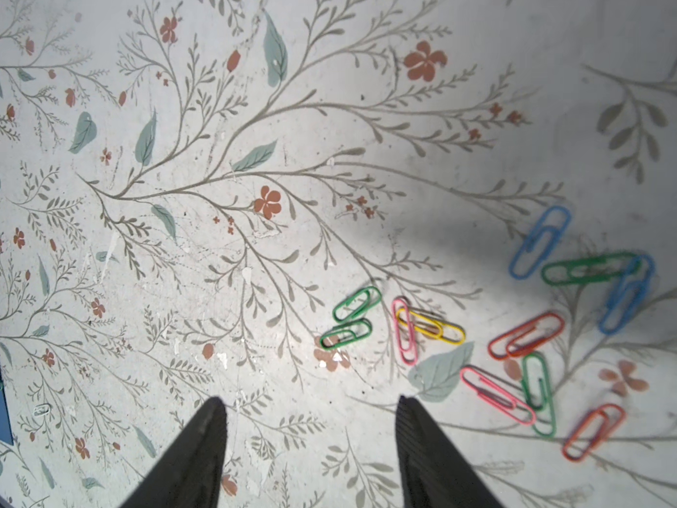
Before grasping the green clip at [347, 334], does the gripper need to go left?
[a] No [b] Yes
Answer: a
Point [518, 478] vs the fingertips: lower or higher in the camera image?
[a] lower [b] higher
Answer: a
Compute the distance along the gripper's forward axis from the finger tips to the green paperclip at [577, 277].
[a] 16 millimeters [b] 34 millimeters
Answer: b
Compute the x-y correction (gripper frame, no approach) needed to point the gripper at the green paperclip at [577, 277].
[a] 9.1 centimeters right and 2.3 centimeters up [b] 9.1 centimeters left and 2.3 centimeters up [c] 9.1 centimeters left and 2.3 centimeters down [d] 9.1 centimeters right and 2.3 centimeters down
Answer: a
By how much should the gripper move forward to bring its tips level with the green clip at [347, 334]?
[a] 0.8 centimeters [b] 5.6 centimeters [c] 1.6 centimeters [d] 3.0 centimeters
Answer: b
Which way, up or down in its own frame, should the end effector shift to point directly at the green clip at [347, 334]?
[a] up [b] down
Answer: b
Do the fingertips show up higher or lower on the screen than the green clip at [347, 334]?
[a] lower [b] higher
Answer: a
